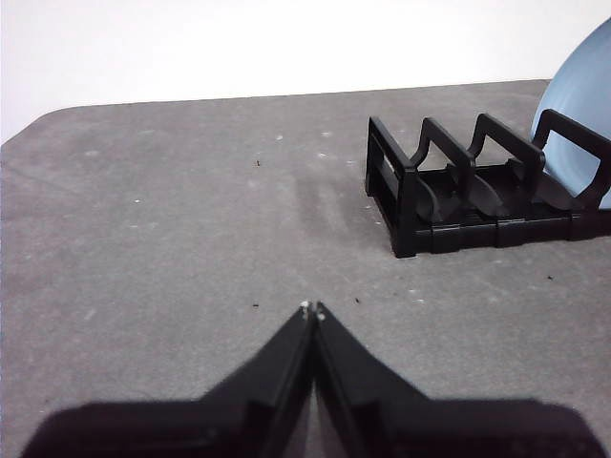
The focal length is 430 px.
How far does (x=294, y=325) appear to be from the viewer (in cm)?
11.2

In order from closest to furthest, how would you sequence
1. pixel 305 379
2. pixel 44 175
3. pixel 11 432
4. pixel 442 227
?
pixel 305 379 < pixel 11 432 < pixel 442 227 < pixel 44 175

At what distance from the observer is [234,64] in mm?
718

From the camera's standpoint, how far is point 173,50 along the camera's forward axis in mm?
695

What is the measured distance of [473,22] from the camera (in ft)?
2.372

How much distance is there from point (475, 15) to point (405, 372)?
2.202 ft

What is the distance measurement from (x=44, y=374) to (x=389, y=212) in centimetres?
27.6

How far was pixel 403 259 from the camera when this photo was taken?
34.8 cm

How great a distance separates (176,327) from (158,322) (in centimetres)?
1.4

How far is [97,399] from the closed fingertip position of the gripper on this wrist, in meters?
0.177

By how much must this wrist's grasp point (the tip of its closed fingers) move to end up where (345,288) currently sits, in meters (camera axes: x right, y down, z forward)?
(0.024, 0.017, 0.186)

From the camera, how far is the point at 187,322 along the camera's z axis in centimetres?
29.3

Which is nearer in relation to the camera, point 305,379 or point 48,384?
point 305,379

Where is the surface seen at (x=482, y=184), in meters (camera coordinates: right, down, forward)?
(0.156, -0.041, 0.399)

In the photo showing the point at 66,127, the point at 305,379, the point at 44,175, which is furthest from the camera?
the point at 66,127

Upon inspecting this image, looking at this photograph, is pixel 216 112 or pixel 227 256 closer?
pixel 227 256

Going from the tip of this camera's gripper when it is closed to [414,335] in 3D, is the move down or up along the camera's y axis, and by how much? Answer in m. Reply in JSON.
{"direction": "down", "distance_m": 0.041}

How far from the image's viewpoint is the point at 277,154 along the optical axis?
1.746 feet

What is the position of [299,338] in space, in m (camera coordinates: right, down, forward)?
(-0.003, 0.026, 0.105)

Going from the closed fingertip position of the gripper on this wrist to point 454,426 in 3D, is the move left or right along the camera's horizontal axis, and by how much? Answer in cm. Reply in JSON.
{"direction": "right", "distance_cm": 1.7}

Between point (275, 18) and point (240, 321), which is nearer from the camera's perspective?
point (240, 321)

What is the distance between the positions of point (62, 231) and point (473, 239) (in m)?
0.358

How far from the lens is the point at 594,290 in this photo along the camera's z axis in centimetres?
31.1

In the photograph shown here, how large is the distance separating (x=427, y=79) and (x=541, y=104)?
1.135 feet

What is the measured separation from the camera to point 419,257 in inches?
13.77

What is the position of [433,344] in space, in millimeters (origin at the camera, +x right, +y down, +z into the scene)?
(76, 72, 272)

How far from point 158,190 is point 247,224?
125 mm
